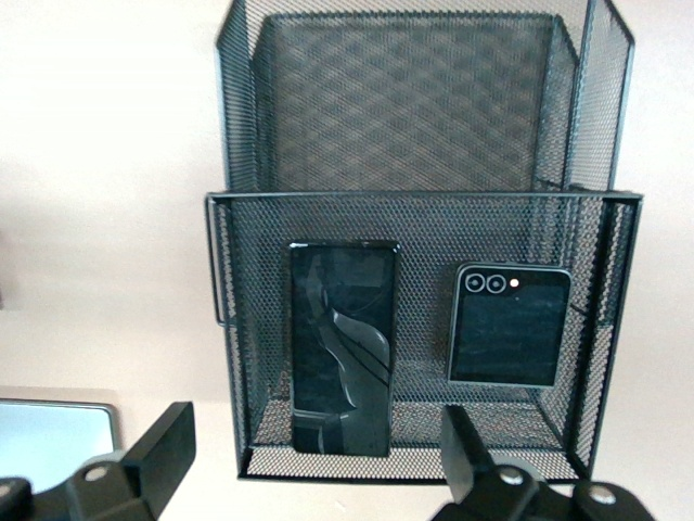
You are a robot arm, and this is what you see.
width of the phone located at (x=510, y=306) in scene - 7 centimeters
